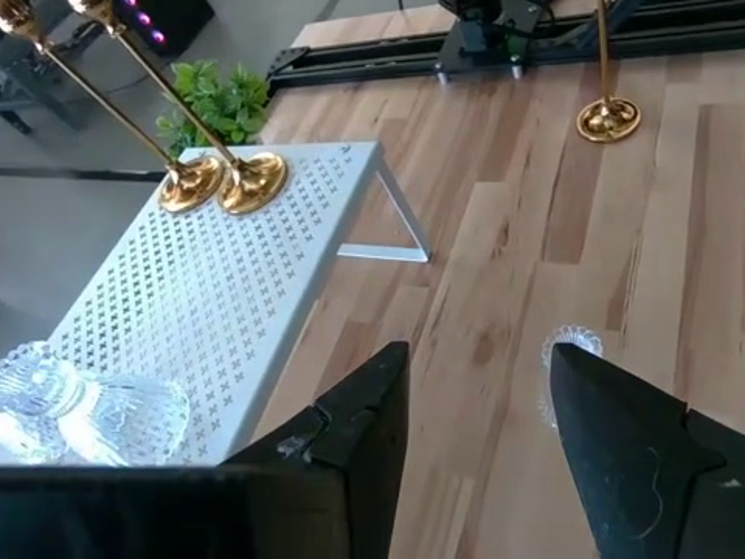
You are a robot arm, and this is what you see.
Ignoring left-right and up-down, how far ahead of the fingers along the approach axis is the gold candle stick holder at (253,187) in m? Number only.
0.329
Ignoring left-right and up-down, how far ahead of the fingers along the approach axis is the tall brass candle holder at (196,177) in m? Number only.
0.365
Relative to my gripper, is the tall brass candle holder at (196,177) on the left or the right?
left
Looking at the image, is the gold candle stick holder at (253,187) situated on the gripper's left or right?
left
